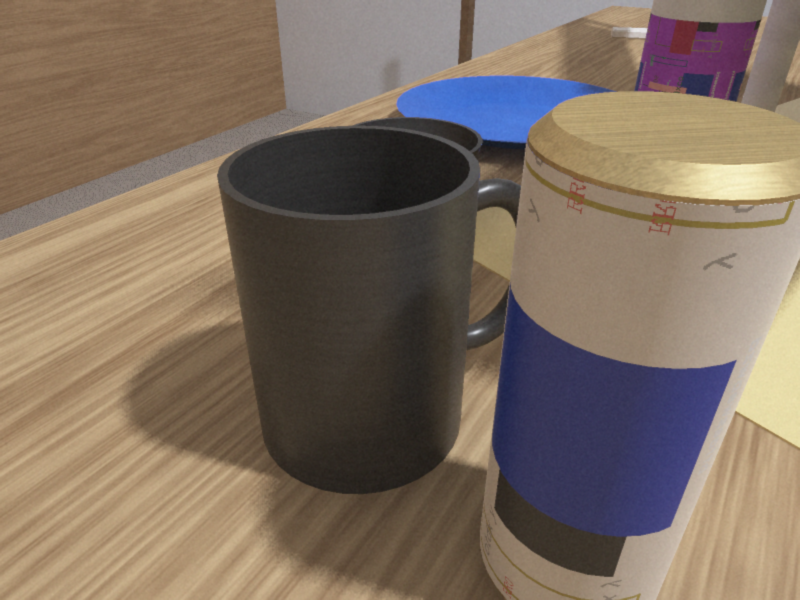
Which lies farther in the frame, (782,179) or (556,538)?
(556,538)

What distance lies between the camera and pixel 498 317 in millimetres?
235

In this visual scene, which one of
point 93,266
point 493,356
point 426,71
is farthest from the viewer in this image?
point 426,71

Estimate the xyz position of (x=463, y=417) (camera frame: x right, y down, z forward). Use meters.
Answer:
(0.025, 0.046, 0.234)

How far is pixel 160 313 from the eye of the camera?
0.29m

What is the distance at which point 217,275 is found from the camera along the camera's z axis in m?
0.33

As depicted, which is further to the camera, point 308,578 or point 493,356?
point 493,356

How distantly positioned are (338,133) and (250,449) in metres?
0.12

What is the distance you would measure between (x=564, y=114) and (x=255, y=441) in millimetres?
165

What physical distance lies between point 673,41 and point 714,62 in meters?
0.03

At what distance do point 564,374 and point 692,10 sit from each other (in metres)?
0.30

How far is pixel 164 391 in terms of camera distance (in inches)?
9.69

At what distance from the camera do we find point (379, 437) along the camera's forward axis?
0.19 m

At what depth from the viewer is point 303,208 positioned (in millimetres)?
219

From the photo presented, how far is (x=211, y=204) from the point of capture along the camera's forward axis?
1.326 ft

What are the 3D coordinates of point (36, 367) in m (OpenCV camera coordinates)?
(-0.159, 0.029, 0.259)

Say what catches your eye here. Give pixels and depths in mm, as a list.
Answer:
- can (630, 331): 105 mm

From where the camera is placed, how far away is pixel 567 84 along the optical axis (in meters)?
0.61
